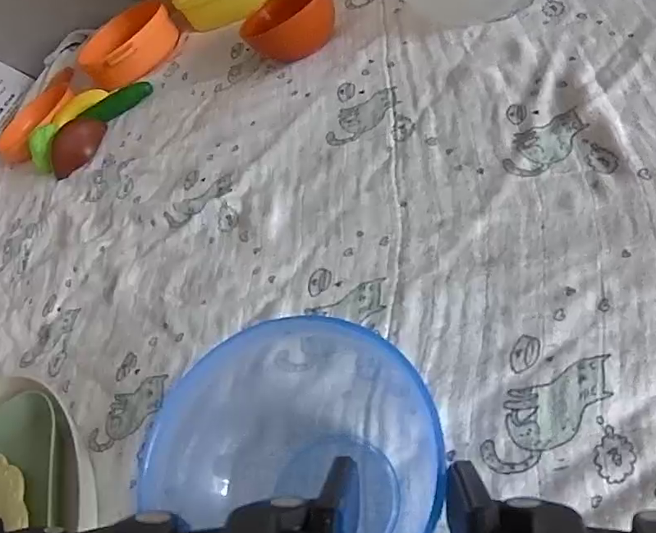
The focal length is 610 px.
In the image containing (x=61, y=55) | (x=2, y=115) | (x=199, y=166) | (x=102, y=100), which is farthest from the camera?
(x=2, y=115)

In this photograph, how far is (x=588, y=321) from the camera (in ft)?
0.673

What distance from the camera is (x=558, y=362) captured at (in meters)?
0.201

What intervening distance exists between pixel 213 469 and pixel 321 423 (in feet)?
0.120

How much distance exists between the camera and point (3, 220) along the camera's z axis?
18.52 inches

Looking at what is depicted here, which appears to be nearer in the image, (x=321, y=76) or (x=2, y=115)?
(x=321, y=76)

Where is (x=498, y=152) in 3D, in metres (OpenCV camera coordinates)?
(0.078, -0.054, 0.274)

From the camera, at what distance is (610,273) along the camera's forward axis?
21.1 centimetres

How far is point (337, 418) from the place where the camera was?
6.66 inches

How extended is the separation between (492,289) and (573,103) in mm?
112

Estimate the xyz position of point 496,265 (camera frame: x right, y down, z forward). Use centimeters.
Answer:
(6.7, -0.1, 23.7)

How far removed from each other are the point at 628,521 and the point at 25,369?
325 mm

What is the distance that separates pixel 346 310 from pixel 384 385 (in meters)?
0.093

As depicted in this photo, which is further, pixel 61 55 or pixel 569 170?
pixel 61 55

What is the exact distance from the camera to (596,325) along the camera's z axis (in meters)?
0.203

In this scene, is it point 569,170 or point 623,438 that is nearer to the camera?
point 623,438

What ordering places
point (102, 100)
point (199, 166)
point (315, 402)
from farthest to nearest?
1. point (102, 100)
2. point (199, 166)
3. point (315, 402)

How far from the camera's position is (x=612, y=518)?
162 mm

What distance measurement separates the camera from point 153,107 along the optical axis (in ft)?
1.465

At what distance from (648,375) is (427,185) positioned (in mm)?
137

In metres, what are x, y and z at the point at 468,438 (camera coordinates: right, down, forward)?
(0.048, 0.059, 0.200)

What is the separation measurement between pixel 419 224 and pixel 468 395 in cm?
8.7

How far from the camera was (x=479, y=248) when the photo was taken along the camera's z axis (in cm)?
24.6
